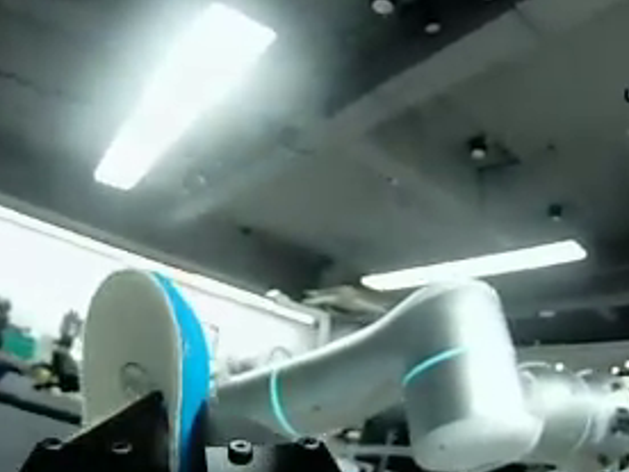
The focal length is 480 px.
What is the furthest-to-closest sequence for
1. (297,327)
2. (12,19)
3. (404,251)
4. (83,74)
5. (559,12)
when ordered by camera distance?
(297,327)
(404,251)
(83,74)
(12,19)
(559,12)

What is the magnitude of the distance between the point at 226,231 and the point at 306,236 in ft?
2.774

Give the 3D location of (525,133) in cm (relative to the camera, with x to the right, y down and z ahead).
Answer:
(138.6, -62.1, 284.1)

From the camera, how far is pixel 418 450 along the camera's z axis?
42.0cm

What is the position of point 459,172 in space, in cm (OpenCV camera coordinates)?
(107.9, -44.8, 341.4)

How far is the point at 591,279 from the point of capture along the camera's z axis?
4.224 metres

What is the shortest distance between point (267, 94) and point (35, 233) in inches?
121.75

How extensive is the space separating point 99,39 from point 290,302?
3.403 m

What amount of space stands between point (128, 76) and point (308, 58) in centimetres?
116.6

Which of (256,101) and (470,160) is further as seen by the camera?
(470,160)

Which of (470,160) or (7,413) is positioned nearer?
(7,413)

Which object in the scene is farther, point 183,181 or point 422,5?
point 183,181

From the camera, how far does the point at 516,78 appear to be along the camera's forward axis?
2419mm

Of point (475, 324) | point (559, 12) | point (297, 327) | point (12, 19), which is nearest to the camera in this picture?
point (475, 324)

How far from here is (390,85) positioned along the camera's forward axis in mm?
2348

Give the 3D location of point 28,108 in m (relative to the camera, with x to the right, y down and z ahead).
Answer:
(-2.169, -1.016, 3.166)

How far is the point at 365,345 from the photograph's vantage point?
48.1cm

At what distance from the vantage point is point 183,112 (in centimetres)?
210.6

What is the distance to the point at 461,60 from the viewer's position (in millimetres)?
2069

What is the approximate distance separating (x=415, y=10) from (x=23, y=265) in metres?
4.256

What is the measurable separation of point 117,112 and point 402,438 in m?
2.802

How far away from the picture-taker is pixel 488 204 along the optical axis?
3.713m

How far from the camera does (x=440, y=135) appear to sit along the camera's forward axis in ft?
10.024
